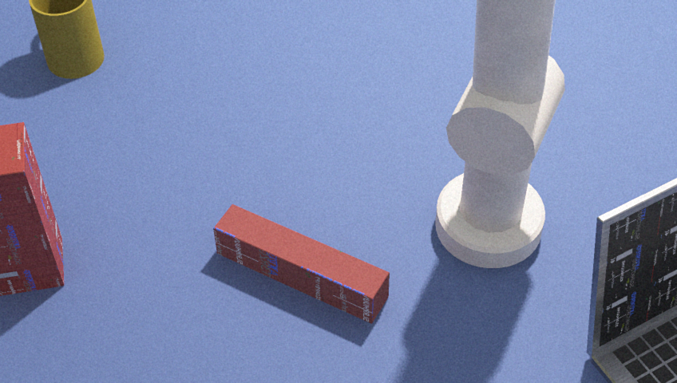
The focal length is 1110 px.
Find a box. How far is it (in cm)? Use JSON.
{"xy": [302, 263], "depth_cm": 115.1}
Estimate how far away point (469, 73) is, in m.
1.394
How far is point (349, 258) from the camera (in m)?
1.155
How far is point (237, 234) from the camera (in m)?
1.177
